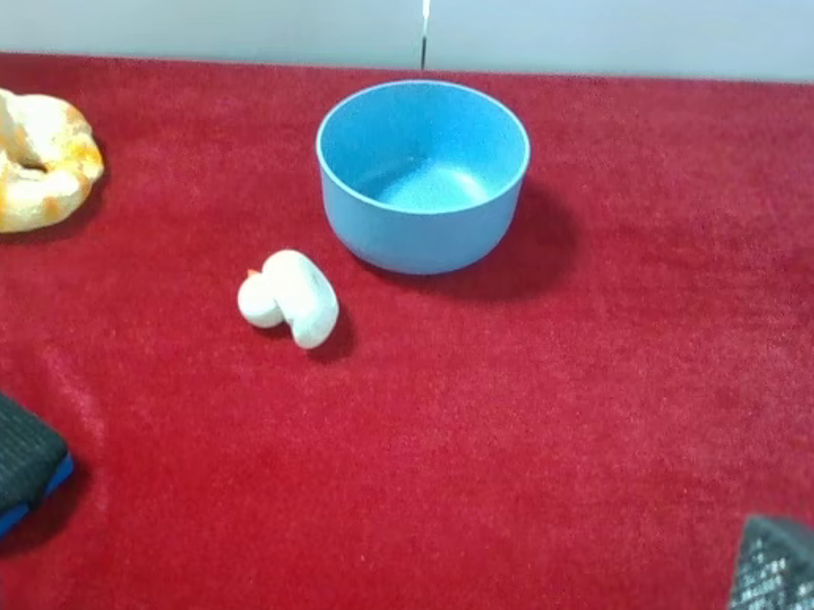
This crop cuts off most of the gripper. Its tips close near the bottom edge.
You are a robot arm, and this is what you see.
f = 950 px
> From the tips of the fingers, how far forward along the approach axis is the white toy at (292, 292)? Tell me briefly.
About 35.3 centimetres.
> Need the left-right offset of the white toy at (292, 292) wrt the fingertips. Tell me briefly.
Estimate: 2.4 centimetres left.
